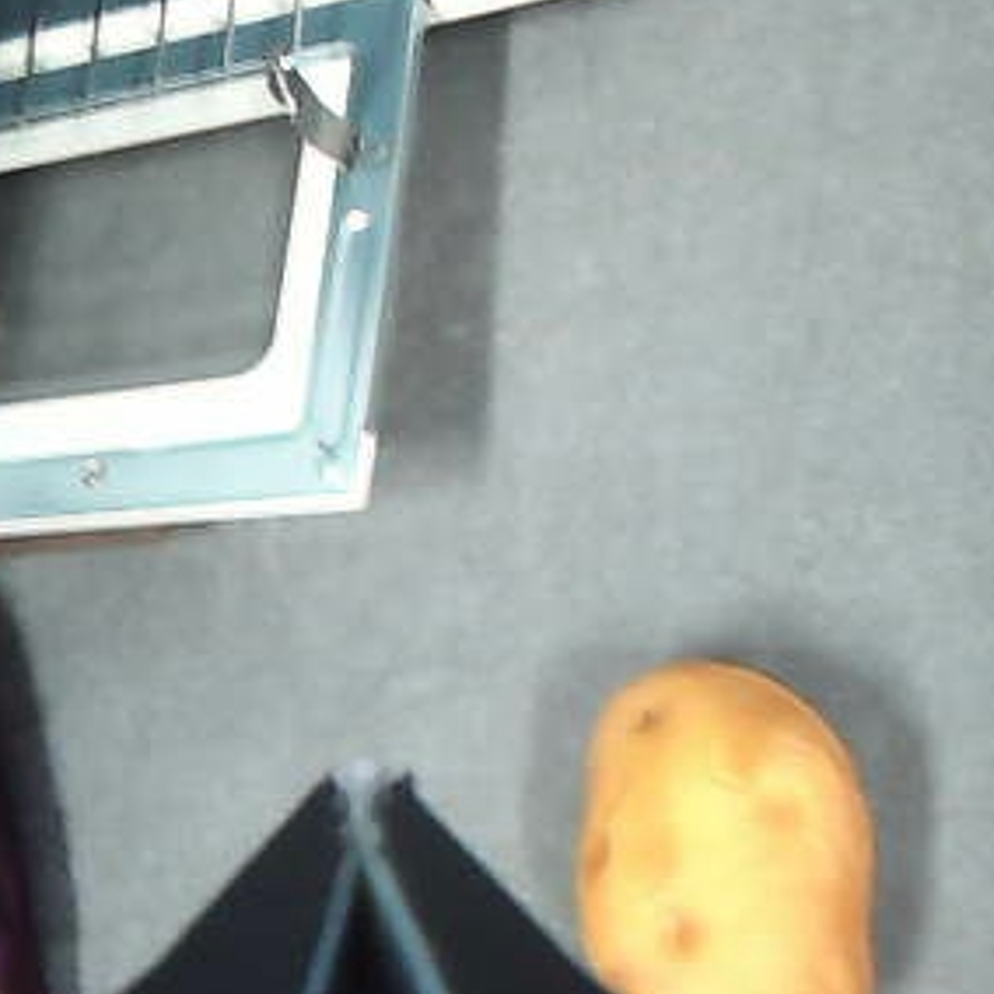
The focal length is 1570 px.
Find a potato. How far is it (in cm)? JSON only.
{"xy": [733, 838], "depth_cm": 33.3}
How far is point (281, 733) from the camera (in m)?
0.45
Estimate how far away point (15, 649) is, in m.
0.50
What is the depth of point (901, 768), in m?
0.38
